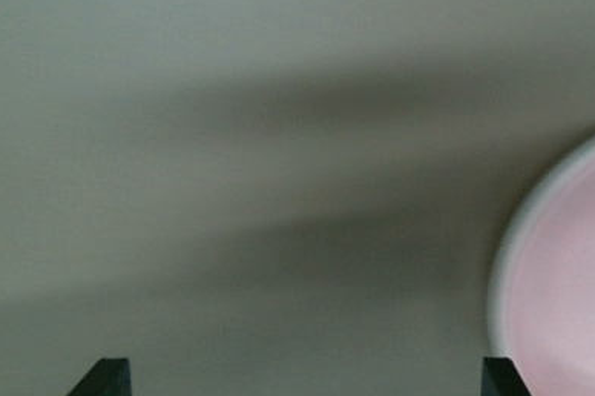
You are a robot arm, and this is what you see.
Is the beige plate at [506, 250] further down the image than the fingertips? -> no
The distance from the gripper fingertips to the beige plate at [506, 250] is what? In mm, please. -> 171 mm
